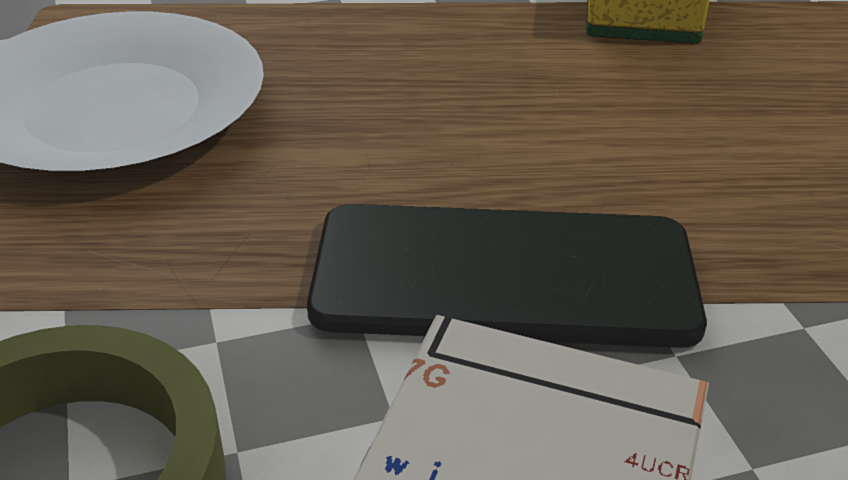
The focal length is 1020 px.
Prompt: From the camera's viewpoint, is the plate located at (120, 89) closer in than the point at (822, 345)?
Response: Nope

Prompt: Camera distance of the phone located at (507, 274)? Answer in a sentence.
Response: I'd say 0.38m.

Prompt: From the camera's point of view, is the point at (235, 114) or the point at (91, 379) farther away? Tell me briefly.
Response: the point at (235, 114)

